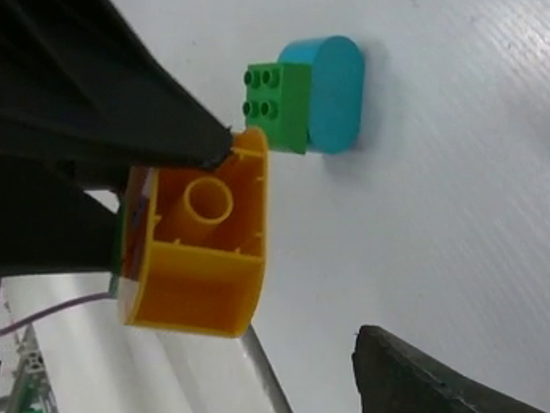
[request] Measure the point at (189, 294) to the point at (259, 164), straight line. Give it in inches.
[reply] Roughly 1.5 in
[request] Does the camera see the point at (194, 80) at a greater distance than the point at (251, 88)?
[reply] Yes
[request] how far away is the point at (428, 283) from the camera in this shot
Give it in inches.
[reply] Roughly 13.0 in
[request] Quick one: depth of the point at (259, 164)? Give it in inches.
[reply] Roughly 6.6 in
